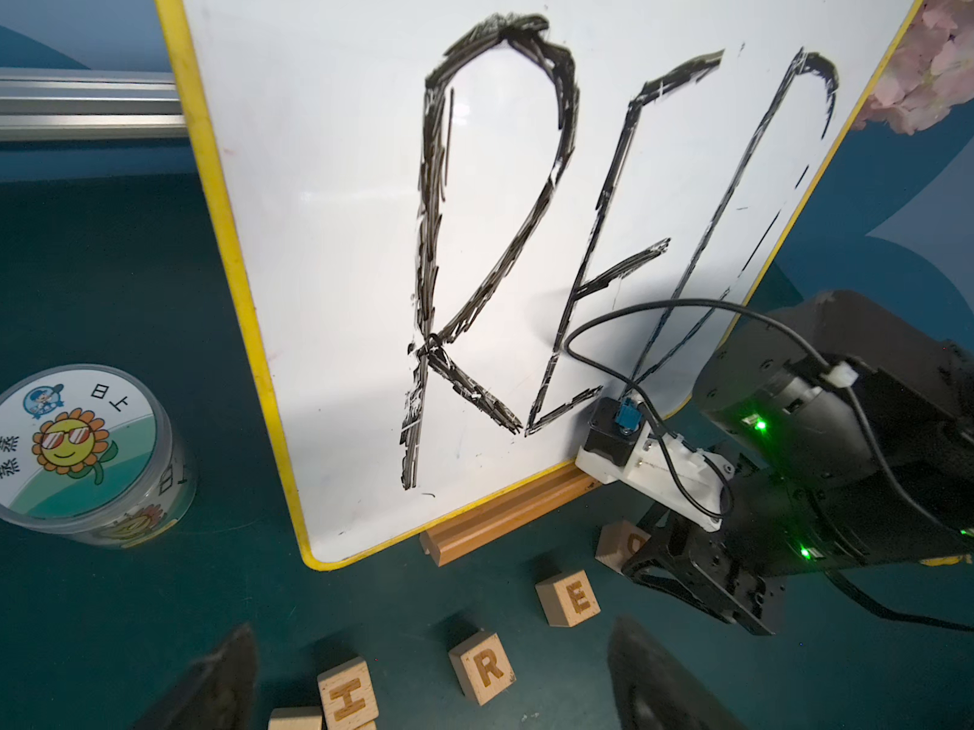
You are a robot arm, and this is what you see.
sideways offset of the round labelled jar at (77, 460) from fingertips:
Left 17.5 centimetres.
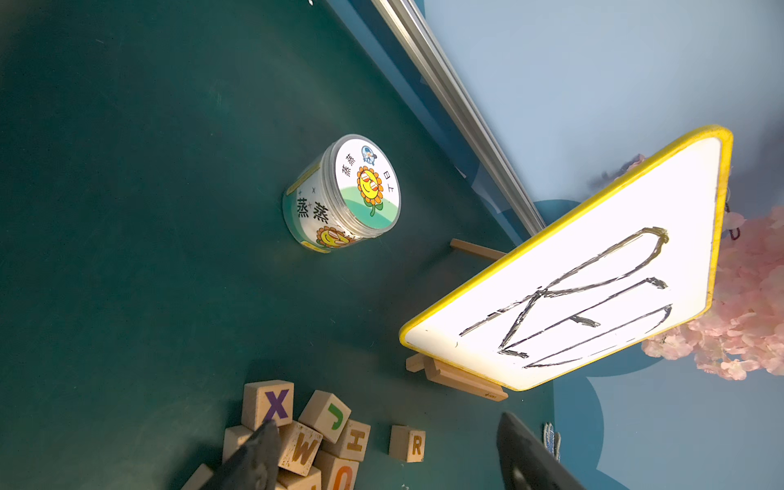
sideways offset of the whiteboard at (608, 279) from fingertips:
Right 21.7 centimetres.
